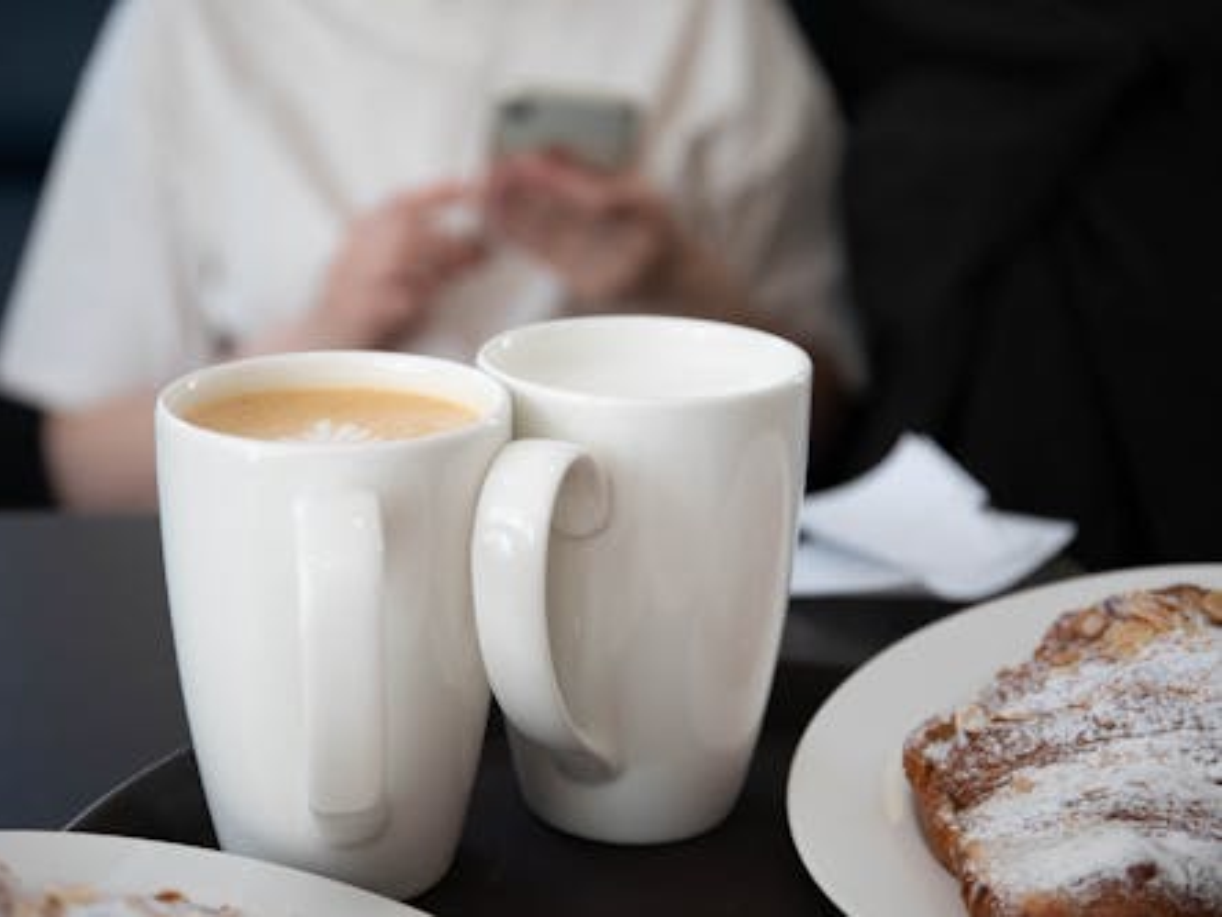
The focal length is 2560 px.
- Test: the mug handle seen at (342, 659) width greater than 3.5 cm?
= No.
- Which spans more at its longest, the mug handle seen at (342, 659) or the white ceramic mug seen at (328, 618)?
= white ceramic mug
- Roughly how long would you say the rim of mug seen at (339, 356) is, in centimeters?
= 8.3
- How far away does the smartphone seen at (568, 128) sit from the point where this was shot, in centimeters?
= 135.2
